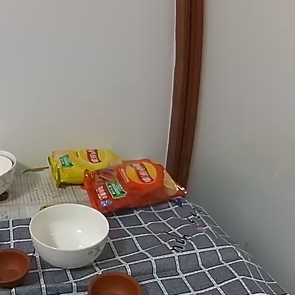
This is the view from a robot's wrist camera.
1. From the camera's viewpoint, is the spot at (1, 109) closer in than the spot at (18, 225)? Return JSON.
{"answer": false}
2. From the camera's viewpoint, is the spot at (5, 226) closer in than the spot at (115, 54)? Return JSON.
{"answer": true}
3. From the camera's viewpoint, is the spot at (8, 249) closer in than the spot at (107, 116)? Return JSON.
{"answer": true}
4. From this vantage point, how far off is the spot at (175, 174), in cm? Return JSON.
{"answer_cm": 90.7}
